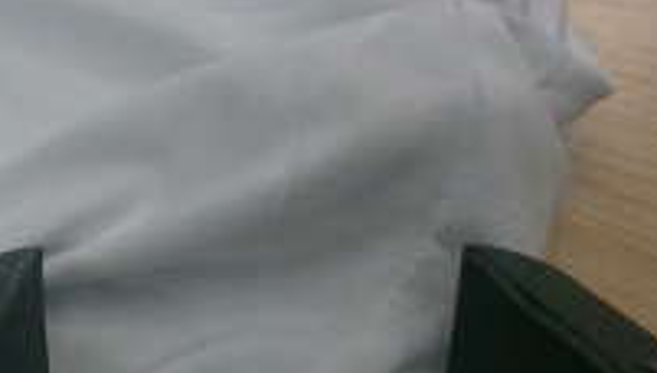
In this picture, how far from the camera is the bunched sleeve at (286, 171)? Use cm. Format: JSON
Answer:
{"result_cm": 9.2}
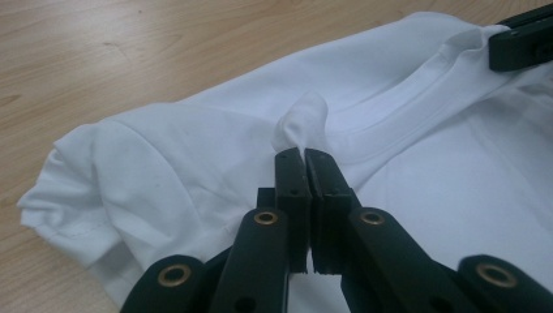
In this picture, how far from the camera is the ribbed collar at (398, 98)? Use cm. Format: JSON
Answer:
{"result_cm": 17.4}
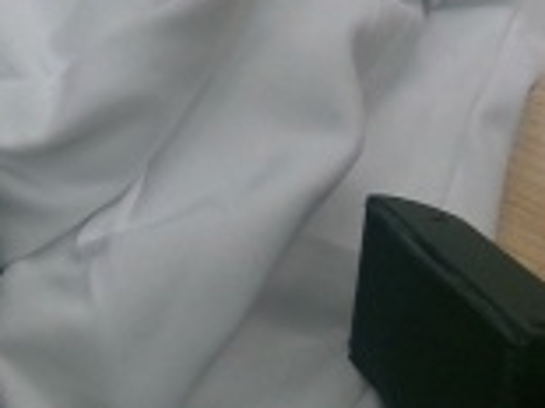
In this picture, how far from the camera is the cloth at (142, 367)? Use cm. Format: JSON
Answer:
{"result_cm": 8.5}
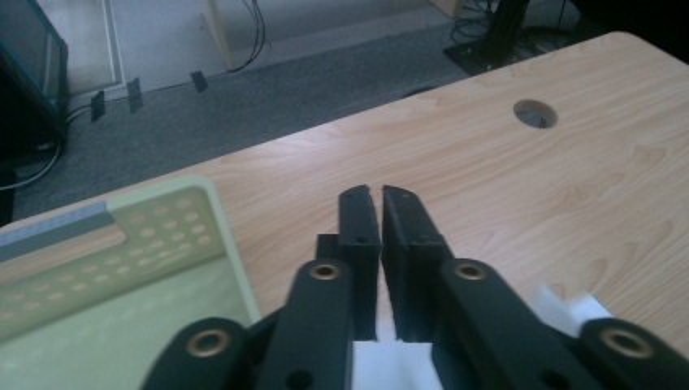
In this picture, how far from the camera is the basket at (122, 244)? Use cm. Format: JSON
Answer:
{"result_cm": 24.0}
